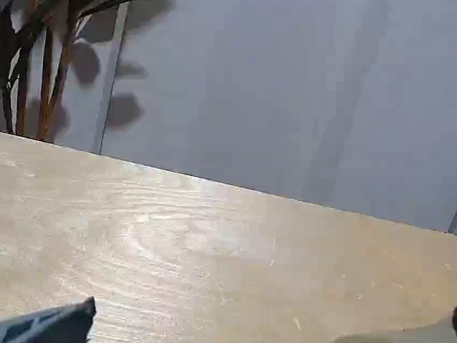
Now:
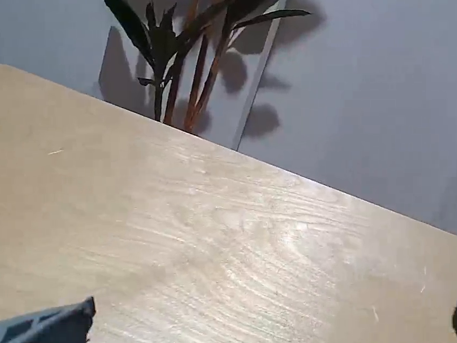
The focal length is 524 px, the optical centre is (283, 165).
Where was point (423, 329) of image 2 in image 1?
[274, 303]
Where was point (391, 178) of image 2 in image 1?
[261, 152]
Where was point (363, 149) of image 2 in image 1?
[231, 127]
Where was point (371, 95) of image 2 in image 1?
[231, 72]
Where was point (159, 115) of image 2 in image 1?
[8, 118]
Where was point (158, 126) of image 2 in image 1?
out of view
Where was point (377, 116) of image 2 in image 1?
[240, 93]
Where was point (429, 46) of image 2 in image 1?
[281, 18]
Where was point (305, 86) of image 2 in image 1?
[161, 70]
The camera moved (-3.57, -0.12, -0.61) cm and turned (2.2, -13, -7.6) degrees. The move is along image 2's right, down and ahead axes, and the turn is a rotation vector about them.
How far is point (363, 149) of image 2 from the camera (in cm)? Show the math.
Same point in image 1: (231, 127)
Lens distortion: small
With the camera's turn undone = (231, 127) rotated by (-2.2, 13, 7.6) degrees = (354, 148)
Disparity in x = 354 - 363 = -9 px, too small to triangulate
Estimated depth ≈ 188.4 cm
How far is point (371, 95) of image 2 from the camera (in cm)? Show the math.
Same point in image 1: (231, 72)
Lens distortion: small
With the camera's turn undone = (231, 72) rotated by (-2.2, 13, 7.6) degrees = (362, 94)
Disparity in x = 362 - 371 = -9 px, too small to triangulate
Estimated depth ≈ 182.1 cm
